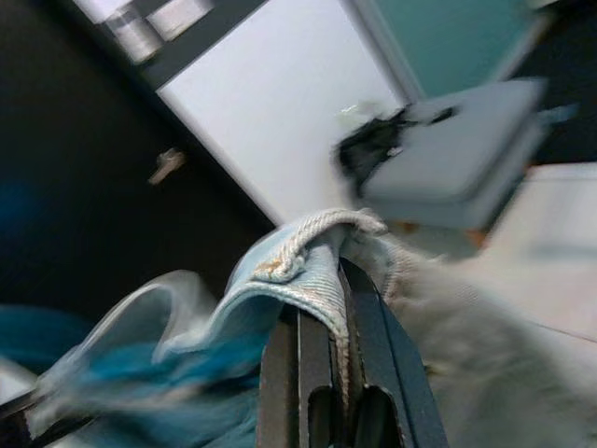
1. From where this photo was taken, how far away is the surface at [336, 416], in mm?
roughly 68 millimetres
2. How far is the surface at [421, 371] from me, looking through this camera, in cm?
roughly 7 centimetres
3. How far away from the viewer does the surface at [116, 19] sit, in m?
roughly 1.00 metres
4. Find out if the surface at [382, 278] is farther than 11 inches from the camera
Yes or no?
no
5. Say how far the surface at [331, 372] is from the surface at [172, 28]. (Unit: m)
roughly 1.19 metres
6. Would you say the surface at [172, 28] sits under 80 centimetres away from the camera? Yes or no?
no
